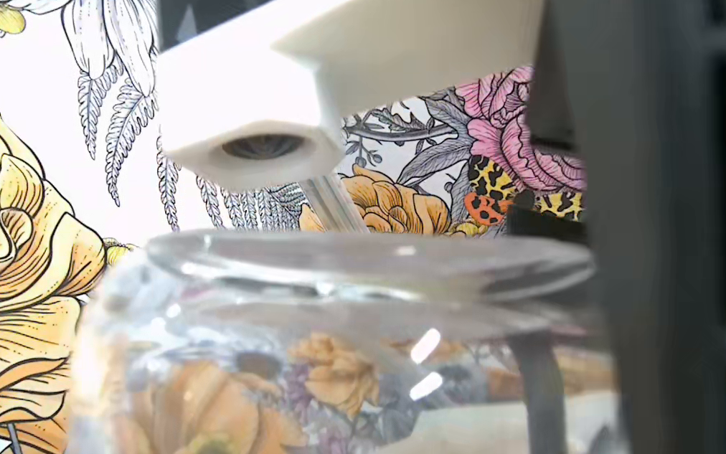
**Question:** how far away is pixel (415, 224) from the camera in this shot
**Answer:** ~0.669 m

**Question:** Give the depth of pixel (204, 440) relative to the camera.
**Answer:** ~0.055 m

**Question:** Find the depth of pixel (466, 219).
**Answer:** ~0.637 m

